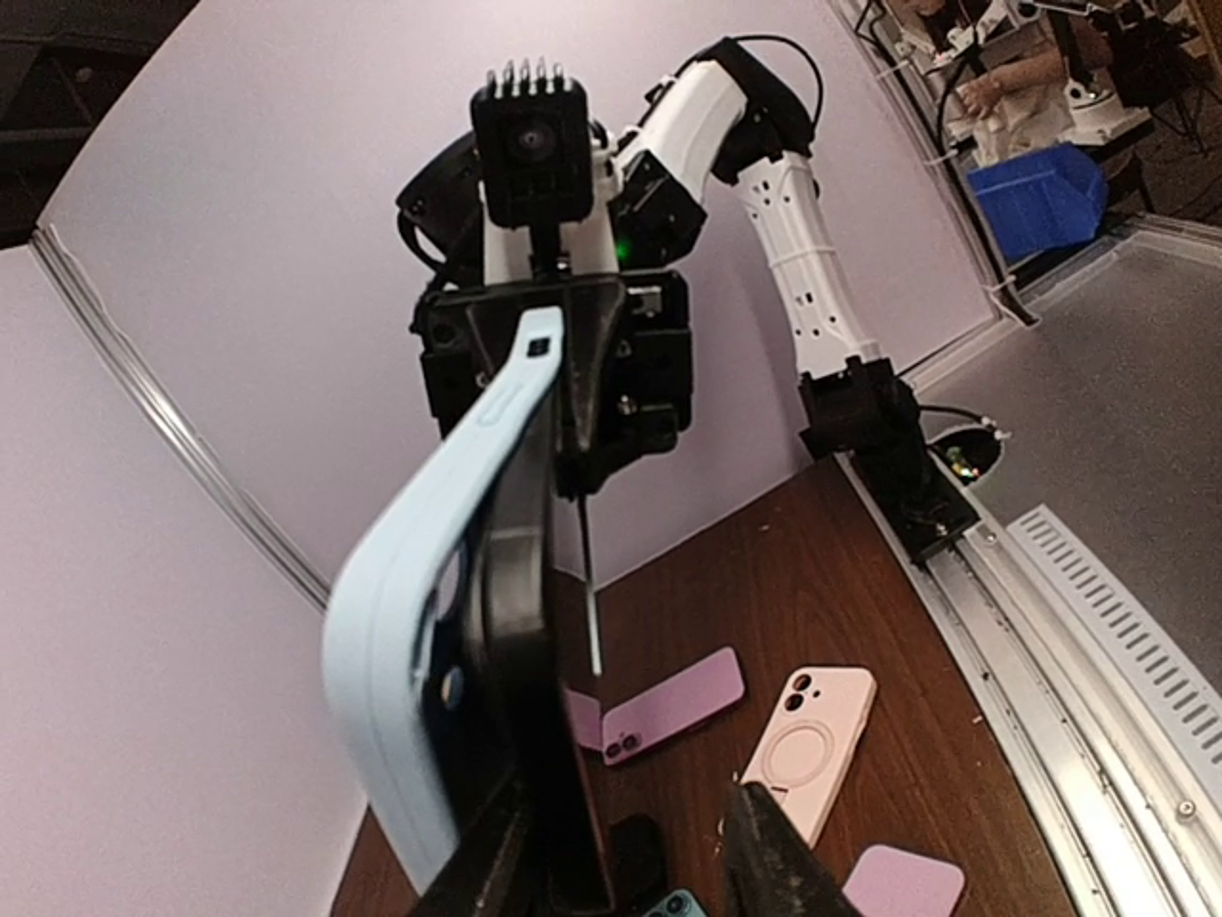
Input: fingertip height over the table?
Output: 296 millimetres
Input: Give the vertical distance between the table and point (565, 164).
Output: 388 millimetres
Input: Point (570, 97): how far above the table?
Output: 403 millimetres
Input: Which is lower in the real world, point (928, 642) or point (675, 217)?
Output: point (928, 642)
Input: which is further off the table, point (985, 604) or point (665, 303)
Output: point (665, 303)
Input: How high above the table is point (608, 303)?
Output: 343 millimetres
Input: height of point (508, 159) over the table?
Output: 399 millimetres
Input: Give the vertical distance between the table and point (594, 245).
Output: 360 millimetres
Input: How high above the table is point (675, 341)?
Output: 314 millimetres
